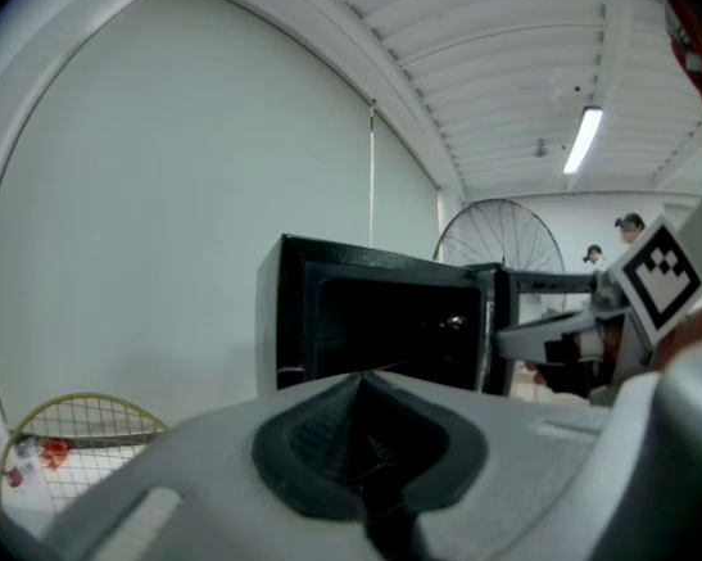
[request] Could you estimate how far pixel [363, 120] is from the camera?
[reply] 127.2 centimetres
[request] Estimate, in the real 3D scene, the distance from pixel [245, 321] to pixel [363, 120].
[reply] 163.5 centimetres
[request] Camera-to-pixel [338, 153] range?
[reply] 105.4 centimetres
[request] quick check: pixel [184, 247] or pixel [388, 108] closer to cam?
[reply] pixel [184, 247]
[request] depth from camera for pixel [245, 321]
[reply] 68.6 centimetres
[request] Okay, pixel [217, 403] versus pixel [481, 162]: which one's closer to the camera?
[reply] pixel [217, 403]
